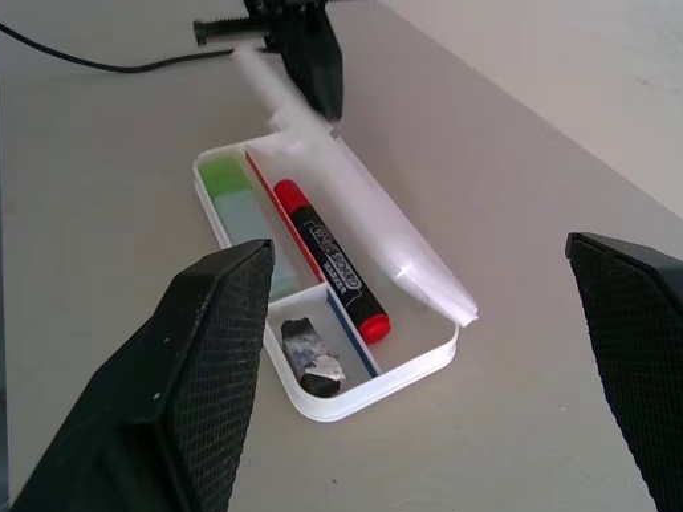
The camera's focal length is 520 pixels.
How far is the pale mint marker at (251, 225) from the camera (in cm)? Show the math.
True size: about 2.3 cm
Opposite edges: (229, 237), (265, 219)
Apparent size = sqrt((265 - 229)^2 + (237 - 219)^2) = 40 px
Depth = focal length * true size / apparent size = 520 * 2.3 / 40 = 29.9 cm
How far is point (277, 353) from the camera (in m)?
0.247
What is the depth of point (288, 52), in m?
0.307
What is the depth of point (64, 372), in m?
0.252
